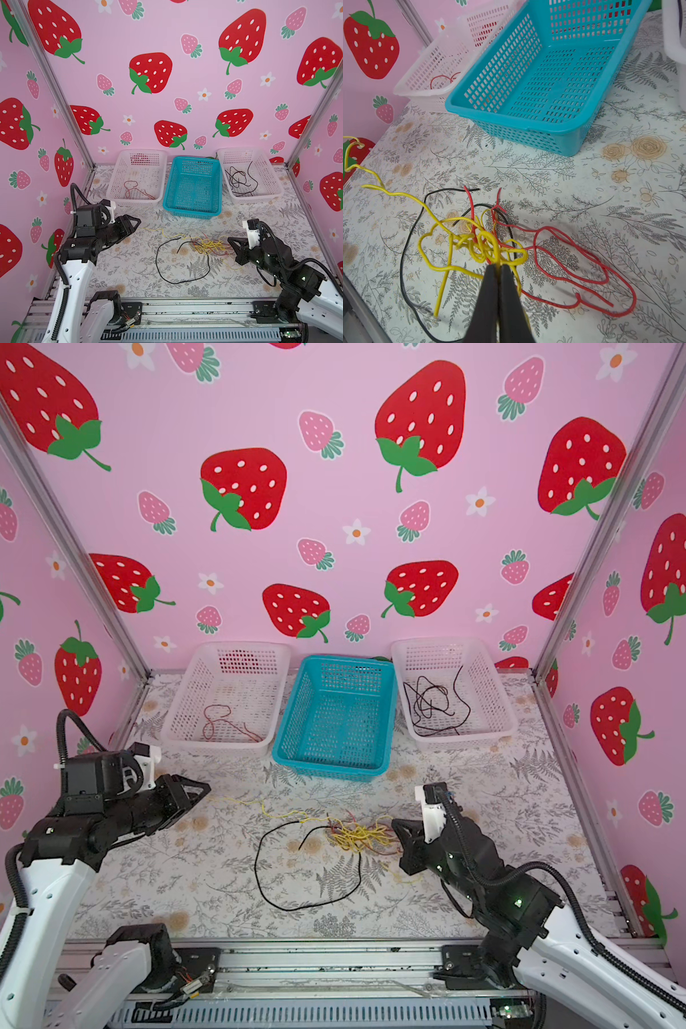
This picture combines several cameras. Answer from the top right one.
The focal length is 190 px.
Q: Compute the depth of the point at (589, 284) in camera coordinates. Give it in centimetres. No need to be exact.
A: Approx. 23 centimetres.
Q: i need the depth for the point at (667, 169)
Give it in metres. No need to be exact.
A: Approx. 0.26 metres.
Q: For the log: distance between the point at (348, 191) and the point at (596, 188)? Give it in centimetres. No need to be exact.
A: Approx. 65 centimetres.
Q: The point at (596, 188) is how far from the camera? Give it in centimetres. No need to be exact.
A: Approx. 28 centimetres.
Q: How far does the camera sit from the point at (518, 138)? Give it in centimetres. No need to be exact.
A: Approx. 33 centimetres.
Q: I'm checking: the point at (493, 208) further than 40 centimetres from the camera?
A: No.
